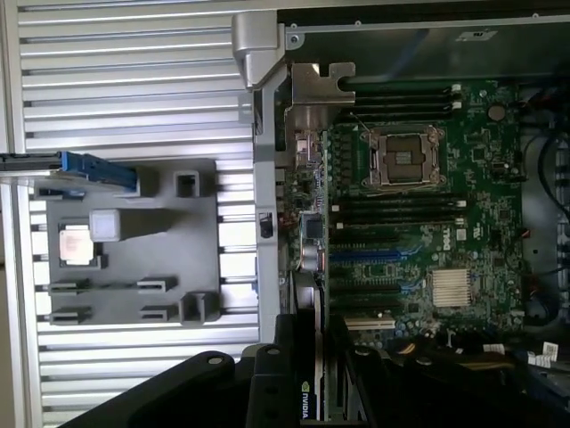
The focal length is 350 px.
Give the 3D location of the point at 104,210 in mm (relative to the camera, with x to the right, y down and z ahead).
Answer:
(-157, -6, 304)

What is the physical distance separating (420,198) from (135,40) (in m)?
0.41

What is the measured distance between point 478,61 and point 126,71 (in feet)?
1.36

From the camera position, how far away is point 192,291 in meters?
0.45

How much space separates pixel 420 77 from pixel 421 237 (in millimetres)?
188

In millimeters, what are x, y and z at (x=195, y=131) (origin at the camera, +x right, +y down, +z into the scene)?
(-113, -108, 442)

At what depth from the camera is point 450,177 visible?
42.0 cm

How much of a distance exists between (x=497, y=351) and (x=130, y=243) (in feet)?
1.45

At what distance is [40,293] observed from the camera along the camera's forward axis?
452 mm

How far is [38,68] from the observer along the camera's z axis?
44.6 cm

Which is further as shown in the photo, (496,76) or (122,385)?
(122,385)

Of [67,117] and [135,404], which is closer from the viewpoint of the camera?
[135,404]

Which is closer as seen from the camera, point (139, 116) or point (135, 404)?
point (135, 404)

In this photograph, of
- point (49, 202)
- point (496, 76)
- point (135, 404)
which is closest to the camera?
point (135, 404)

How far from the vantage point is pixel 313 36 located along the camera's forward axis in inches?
11.01

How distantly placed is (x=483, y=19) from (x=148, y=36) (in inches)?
14.79

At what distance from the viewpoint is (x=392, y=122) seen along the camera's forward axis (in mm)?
418

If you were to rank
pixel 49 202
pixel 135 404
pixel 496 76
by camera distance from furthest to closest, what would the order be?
pixel 49 202 → pixel 496 76 → pixel 135 404

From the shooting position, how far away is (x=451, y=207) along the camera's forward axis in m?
0.42

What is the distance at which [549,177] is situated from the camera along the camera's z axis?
1.396ft

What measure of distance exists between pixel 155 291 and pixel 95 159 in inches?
6.81

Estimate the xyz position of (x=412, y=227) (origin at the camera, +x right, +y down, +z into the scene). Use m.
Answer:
(0.153, 0.012, 0.422)

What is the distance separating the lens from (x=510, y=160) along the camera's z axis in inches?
16.51
